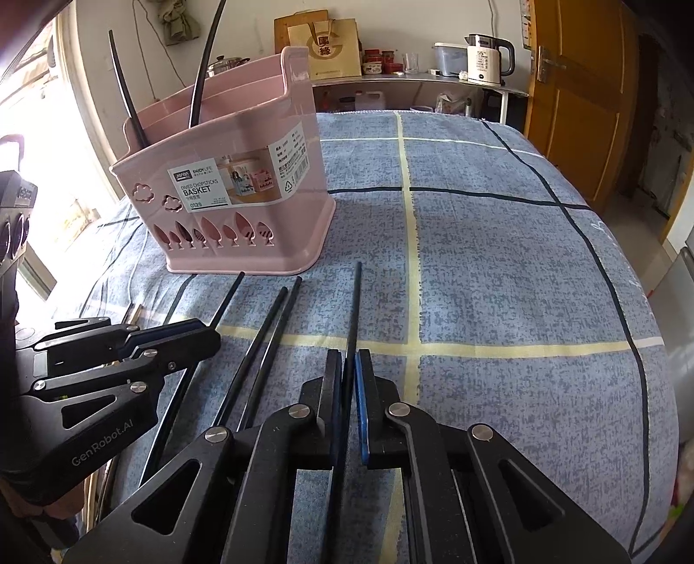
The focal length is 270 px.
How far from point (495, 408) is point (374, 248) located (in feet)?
0.403

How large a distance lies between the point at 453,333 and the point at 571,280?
0.105 m

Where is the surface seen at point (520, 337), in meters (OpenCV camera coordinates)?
(0.095, 0.025, 0.121)

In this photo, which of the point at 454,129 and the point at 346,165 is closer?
the point at 346,165

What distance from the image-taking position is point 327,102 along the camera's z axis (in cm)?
115.2

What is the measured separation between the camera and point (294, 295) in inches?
6.30

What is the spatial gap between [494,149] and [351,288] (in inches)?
12.01

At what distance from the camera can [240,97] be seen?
0.124m

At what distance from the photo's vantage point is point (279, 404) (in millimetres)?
119

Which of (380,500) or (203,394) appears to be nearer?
(380,500)

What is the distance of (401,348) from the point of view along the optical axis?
130mm

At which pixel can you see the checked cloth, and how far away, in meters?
(499, 269), 0.151 meters

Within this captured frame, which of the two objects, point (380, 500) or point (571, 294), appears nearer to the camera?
point (380, 500)

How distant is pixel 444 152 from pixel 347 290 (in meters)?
0.238

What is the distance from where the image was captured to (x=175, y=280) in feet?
0.618

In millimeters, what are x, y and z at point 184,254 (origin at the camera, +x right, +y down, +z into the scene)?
(-128, -30, 184)

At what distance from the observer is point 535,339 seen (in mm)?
118

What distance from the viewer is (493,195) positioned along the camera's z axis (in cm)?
20.6
